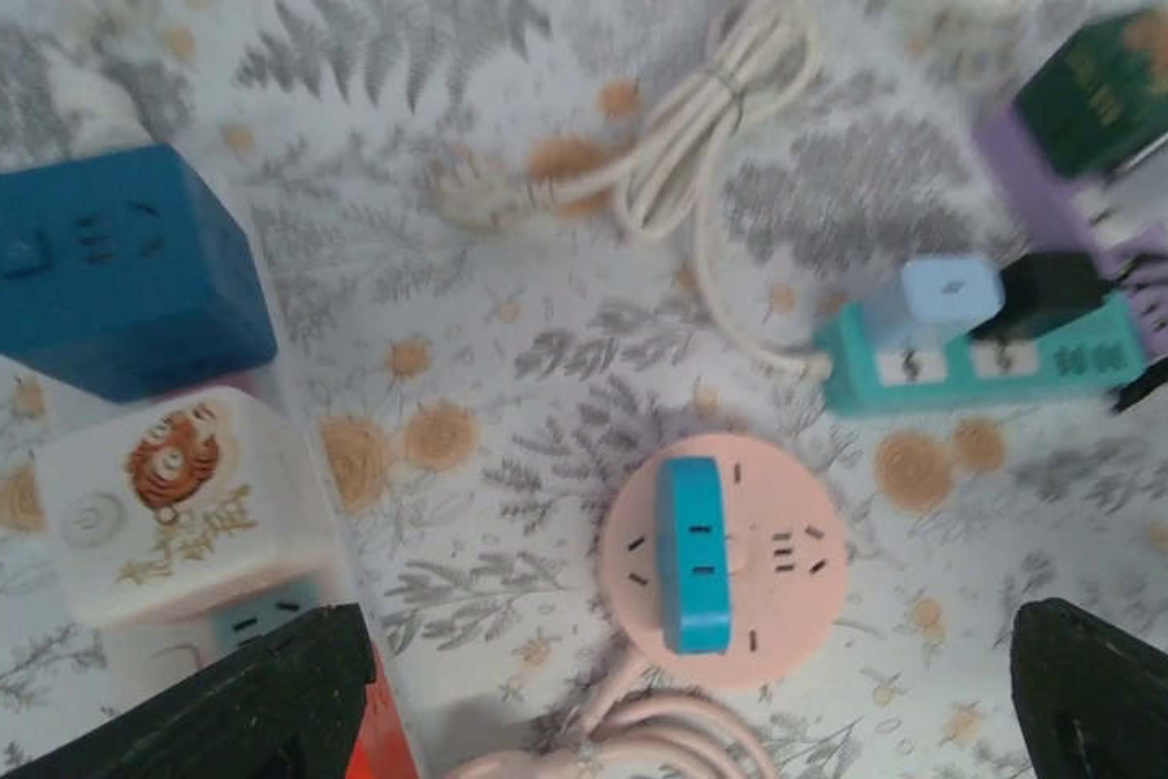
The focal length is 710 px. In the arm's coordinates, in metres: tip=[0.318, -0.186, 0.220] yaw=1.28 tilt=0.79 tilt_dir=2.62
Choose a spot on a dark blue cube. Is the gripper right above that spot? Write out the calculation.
Dark blue cube: at (122, 268)
Spot straight below the gripper: (572, 633)
Offset right in the picture ≈ -0.146 m
Offset up in the picture ≈ 0.104 m
Picture right, in the arm's axes = (cos(yaw), sin(yaw)) = (cos(1.28), sin(1.28)) = (0.287, 0.958)
Picture up, in the arm's axes = (-sin(yaw), cos(yaw)) = (-0.958, 0.287)
Move = offset right · picture right + offset up · picture up = -0.146 · (0.287, 0.958) + 0.104 · (-0.958, 0.287) = (-0.142, -0.110) m
Goal = tip + move = (0.318, -0.186) + (-0.142, -0.110) = (0.176, -0.296) m
Distance to move = √((-0.142)² + (-0.110)²) = 0.180 m
Lined up (within 0.02 m)? 0.180 ≥ 0.02, so no
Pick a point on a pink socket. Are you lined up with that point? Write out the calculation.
Pink socket: at (792, 559)
Spot straight below the gripper: (572, 633)
Offset right in the picture ≈ 0.085 m
Offset up in the picture ≈ 0.029 m
Picture right, in the arm's axes = (cos(yaw), sin(yaw)) = (cos(1.28), sin(1.28)) = (0.287, 0.958)
Picture up, in the arm's axes = (-sin(yaw), cos(yaw)) = (-0.958, 0.287)
Move = offset right · picture right + offset up · picture up = 0.085 · (0.287, 0.958) + 0.029 · (-0.958, 0.287) = (-0.003, 0.090) m
Goal = tip + move = (0.318, -0.186) + (-0.003, 0.090) = (0.315, -0.096) m
Distance to move = √((-0.003)² + 0.090²) = 0.090 m
Lined up (within 0.02 m)? 0.090 ≥ 0.02, so no
